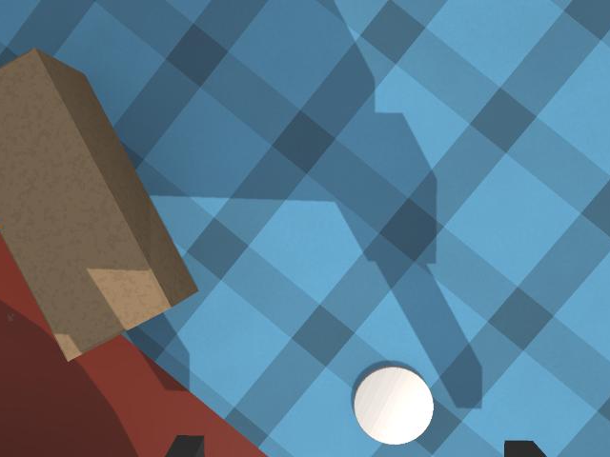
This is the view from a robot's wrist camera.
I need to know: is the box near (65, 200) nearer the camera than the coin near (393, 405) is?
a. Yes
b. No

a

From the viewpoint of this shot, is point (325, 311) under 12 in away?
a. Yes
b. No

a

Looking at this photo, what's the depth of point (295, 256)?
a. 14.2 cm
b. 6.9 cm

a

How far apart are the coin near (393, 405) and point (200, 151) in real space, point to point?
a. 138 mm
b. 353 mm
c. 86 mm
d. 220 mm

c

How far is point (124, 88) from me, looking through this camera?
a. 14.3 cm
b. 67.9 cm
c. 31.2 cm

a

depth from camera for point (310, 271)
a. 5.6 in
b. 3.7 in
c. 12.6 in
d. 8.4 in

a

